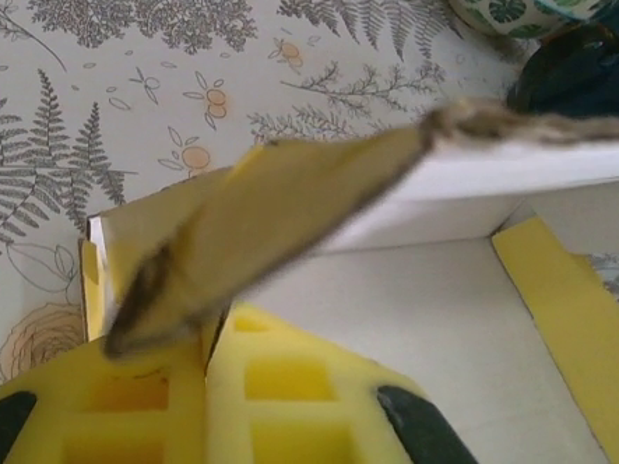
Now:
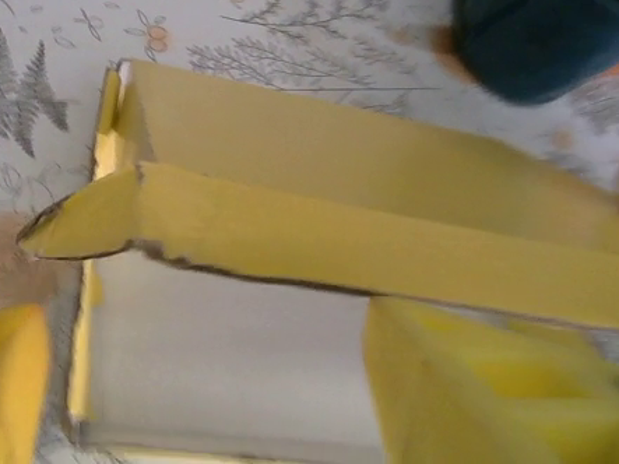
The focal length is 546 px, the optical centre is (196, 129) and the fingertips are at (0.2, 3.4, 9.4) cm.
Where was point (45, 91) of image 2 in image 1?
[99, 159]
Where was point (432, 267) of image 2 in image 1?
out of view
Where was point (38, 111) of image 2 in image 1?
[92, 181]
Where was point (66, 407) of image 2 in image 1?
out of view
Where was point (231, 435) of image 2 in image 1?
out of view
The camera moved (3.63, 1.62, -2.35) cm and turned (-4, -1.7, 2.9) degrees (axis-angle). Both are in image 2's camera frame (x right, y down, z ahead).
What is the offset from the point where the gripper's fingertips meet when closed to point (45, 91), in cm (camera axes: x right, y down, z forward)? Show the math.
Match in image 1: (99, 159)
Lens distortion: small
With the camera's turn undone = (99, 159) rotated by (4, 1.7, -2.9) degrees = (116, 125)
Parallax in x = 116 - 45 = 71 px
Pixels from centre = 116 - 196 = -80 px
Depth = (focal length × move right - pixels from centre × move ahead) / parallax = (546 × 3.63 - (-80) × (-2.35)) / 71 = (1981.98 - 188) / 71 = 1793.98 / 71 = 25.3 cm
Right of the camera = (x - centre x) × depth / focal length = (45 - 196) × 25.3 / 546 = -7.0 cm
Down from the camera = (y - centre y) × depth / focal length = (91 - 129) × 25.3 / 546 = -1.8 cm
Offset = (right, down, depth) - fingertips = (-7.0, -1.8, 25.3) - (0.2, 3.4, 9.4) = (-7.2, -5.2, 15.9) cm
Is that point where the fingertips would close? no
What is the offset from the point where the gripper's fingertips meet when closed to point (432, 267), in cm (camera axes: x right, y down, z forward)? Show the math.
Match in image 1: out of view, so can't triangulate
Depth by eye ≈ 11.2 cm
Right of the camera = (x - centre x) × depth / focal length = (432 - 196) × 11.2 / 546 = 4.8 cm
Down from the camera = (y - centre y) × depth / focal length = (267 - 129) × 11.2 / 546 = 2.8 cm
Offset = (right, down, depth) - fingertips = (4.8, 2.8, 11.2) - (0.2, 3.4, 9.4) = (4.6, -0.6, 1.8) cm
Is that point where the fingertips would close? no
